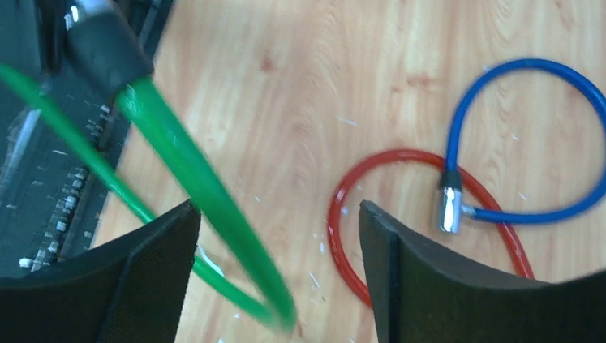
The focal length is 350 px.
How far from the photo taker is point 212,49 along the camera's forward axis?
36.8 cm

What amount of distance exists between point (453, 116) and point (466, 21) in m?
0.12

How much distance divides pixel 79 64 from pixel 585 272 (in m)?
0.46

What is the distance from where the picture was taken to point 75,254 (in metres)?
0.32

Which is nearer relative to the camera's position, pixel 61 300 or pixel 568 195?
pixel 61 300

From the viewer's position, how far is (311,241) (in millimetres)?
340

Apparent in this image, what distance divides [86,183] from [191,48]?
17.4 cm

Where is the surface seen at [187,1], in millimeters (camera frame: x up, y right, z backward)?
(189, -128, -377)

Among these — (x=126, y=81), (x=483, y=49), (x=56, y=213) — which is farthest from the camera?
(x=483, y=49)

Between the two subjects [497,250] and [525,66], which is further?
[525,66]

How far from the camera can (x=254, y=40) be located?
0.38m

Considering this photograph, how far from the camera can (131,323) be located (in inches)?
3.39

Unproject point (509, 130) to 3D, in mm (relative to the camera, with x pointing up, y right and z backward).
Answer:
(44, 226, -384)

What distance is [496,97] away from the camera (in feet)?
1.28

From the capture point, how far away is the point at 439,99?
383mm

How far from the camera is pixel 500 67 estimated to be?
388 mm

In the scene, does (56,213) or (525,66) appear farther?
(525,66)

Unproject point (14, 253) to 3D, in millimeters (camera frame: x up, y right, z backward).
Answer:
(-75, -264, -311)

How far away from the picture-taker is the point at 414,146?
0.37 meters

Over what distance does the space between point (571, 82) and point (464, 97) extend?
138mm

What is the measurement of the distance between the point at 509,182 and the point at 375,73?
0.18 m

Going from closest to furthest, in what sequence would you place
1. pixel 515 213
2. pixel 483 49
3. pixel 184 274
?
pixel 184 274 → pixel 515 213 → pixel 483 49

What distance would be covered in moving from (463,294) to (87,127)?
1.233 ft
